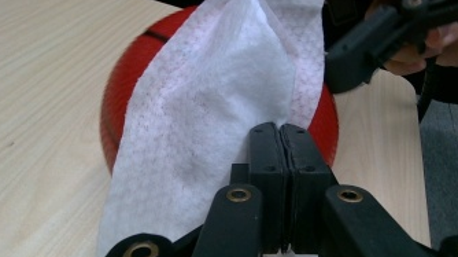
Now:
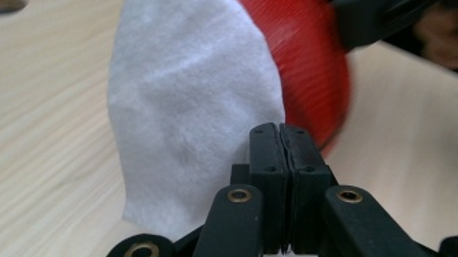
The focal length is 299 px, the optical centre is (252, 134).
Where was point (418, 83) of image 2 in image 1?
hidden
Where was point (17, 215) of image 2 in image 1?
out of view
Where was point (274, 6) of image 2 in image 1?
moved
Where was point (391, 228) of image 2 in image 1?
on the gripper
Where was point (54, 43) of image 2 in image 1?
out of view
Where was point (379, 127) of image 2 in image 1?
hidden
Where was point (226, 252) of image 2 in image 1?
on the gripper
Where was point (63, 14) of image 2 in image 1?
out of view
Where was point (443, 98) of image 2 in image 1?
hidden
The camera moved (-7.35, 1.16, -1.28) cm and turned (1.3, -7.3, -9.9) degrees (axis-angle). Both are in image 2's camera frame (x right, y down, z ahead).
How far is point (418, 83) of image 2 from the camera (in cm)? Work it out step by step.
Same point in image 1: hidden, so can't triangulate
Estimated depth ~ 32.6 cm
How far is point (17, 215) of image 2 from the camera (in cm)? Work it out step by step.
Same point in image 1: out of view, so can't triangulate
Estimated depth ~ 16.7 cm
